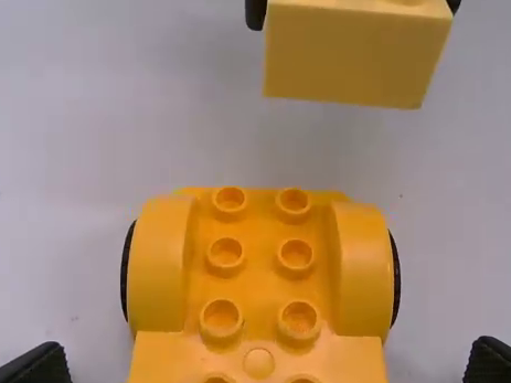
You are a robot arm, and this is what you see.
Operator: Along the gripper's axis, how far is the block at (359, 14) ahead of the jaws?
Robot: 12 mm
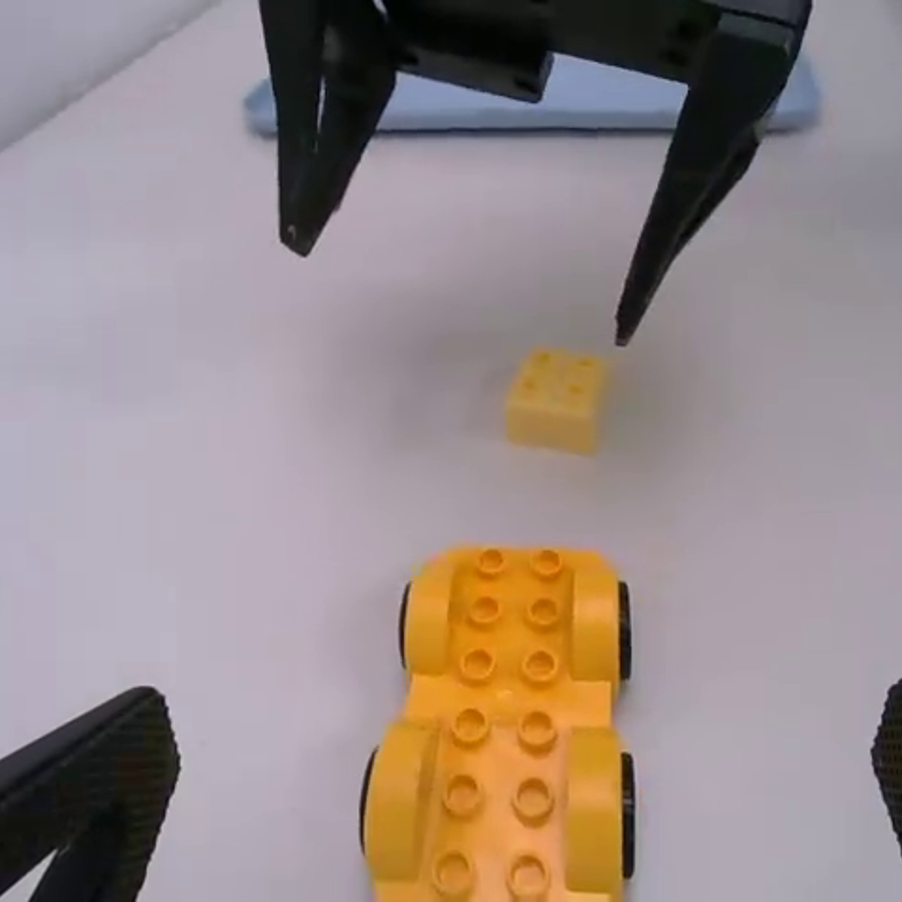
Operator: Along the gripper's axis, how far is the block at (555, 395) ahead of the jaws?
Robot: 174 mm
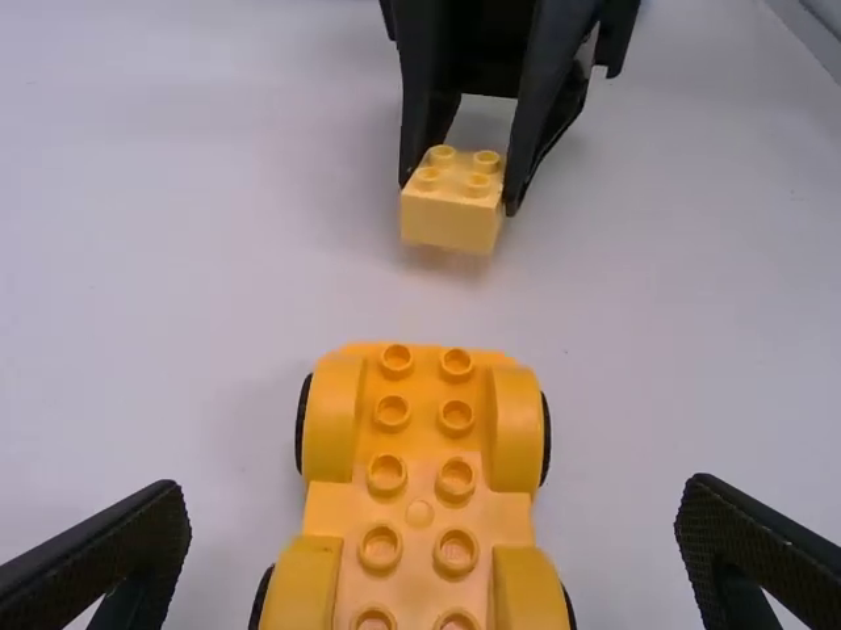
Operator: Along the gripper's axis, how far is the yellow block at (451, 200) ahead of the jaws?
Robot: 100 mm
